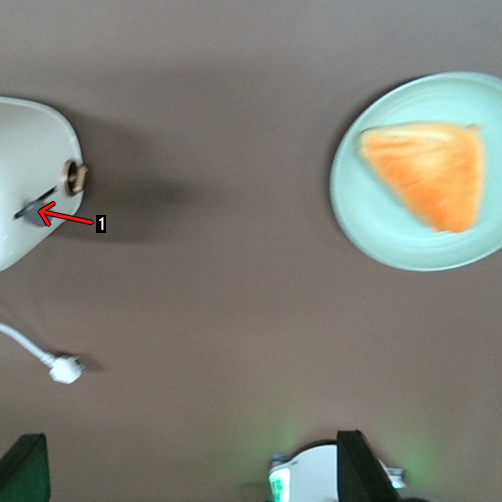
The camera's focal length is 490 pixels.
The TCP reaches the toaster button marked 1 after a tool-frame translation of 15.2 centimetres left, 5.9 centimetres up and 27.2 centimetres forward.
